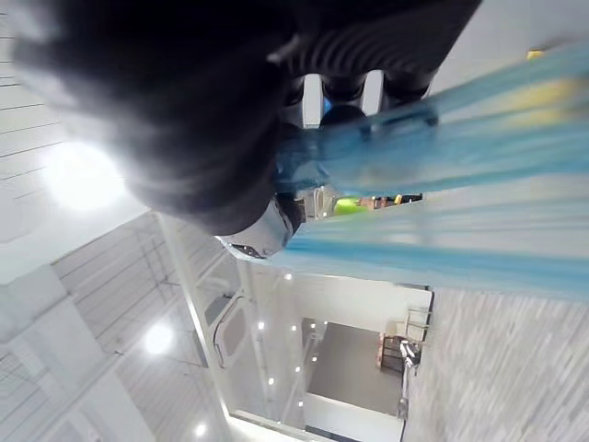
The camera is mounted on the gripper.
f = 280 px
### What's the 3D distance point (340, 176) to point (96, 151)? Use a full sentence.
As the crow flies, point (340, 176) to point (96, 151) is 6.8 cm.

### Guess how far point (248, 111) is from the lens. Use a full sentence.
In camera coordinates, point (248, 111) has a depth of 5.4 cm.

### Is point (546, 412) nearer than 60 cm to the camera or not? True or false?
False

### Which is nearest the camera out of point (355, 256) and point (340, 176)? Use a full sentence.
Looking at point (355, 256) and point (340, 176), the camera sits closer to point (340, 176).

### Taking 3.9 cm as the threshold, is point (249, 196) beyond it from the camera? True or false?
True

